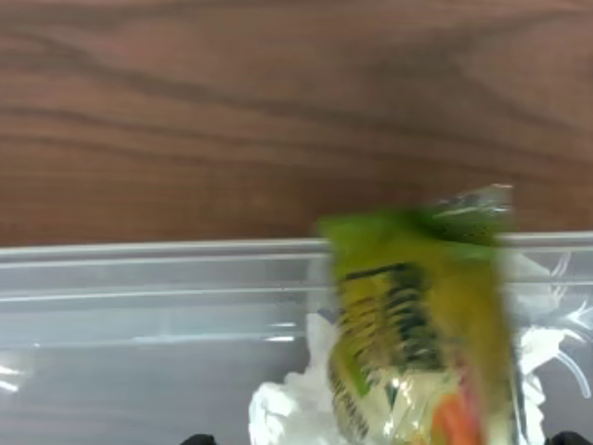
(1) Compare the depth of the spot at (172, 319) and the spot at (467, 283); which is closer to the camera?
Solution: the spot at (467, 283)
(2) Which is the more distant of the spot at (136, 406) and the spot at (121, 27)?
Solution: the spot at (121, 27)
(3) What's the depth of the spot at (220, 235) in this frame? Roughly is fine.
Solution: 266 mm
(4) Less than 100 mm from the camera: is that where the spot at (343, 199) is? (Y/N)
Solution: N
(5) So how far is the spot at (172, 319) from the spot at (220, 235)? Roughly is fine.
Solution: 42 mm
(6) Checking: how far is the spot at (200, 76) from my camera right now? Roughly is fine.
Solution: 298 mm
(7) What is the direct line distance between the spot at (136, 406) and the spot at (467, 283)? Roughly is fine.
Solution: 150 mm
